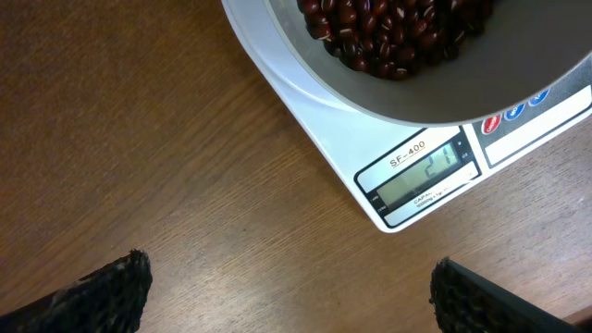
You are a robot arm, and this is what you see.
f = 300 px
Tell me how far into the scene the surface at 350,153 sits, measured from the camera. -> approx. 17.1 cm
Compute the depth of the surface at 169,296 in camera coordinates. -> approx. 23.2 cm
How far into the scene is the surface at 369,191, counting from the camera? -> approx. 18.4 cm
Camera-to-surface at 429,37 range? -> approx. 12.2 cm
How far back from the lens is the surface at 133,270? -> approx. 8.4 cm
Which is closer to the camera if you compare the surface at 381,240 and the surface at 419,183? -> the surface at 419,183
